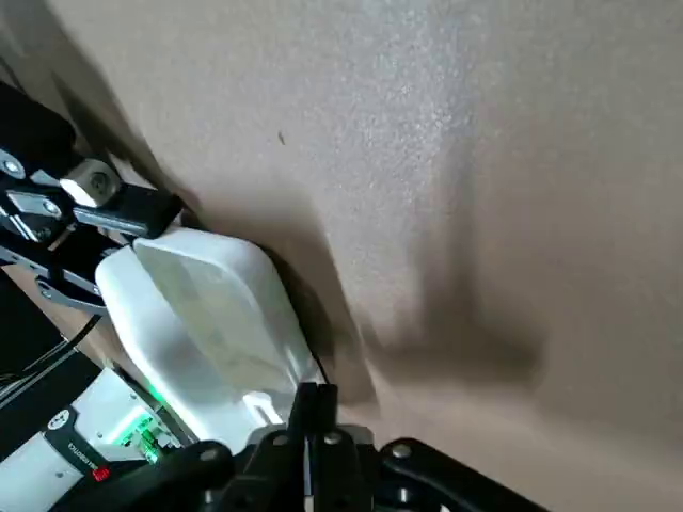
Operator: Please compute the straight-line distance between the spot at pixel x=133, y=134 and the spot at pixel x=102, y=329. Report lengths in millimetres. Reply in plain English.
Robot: The distance from the spot at pixel x=133, y=134 to the spot at pixel x=102, y=329 is 525 millimetres.
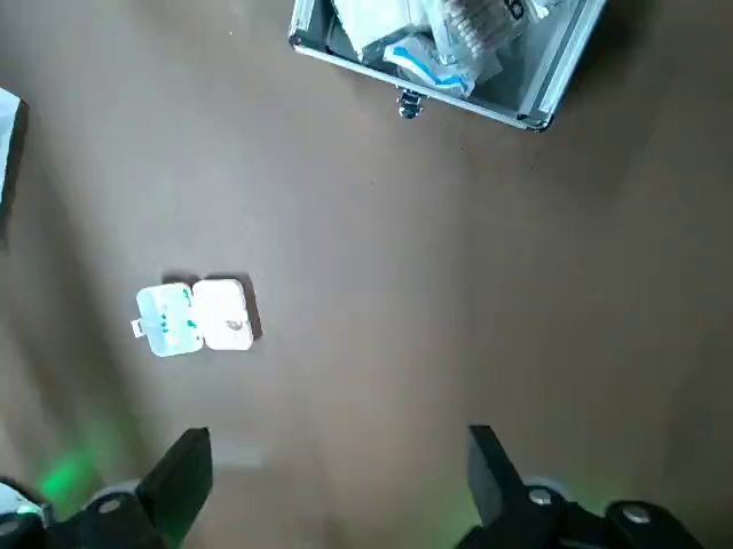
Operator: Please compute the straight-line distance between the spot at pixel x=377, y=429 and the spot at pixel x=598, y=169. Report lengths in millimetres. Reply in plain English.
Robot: The distance from the spot at pixel x=377, y=429 to the spot at pixel x=598, y=169 is 475 millimetres.
